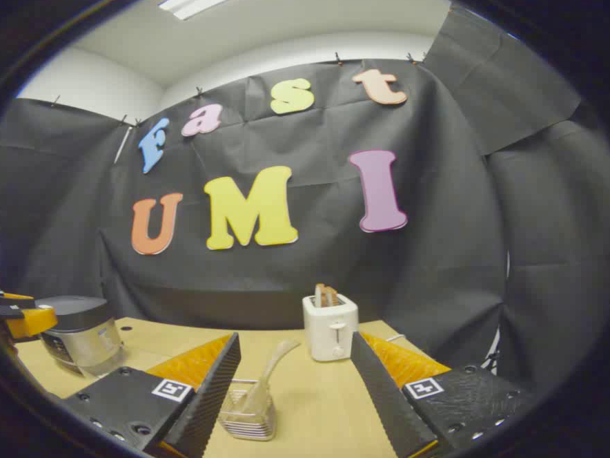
The toaster at (330, 326) — depth?
(A) 0.46 m
(B) 0.23 m
Answer:
A
camera to the surface at (342, 340) distance pls
(A) 0.46 m
(B) 0.92 m
Answer:
A
How far back from the lens is the surface at (445, 155)?
(A) 0.31 m
(B) 2.77 m
(C) 0.65 m
(D) 1.34 m
Answer:
C
From this vantage point, how far off is the surface at (250, 191)?
(A) 0.39 m
(B) 0.81 m
Answer:
B
Is the surface at (124, 161) in excess of 0.6 m from the lens?
(A) No
(B) Yes
Answer:
B
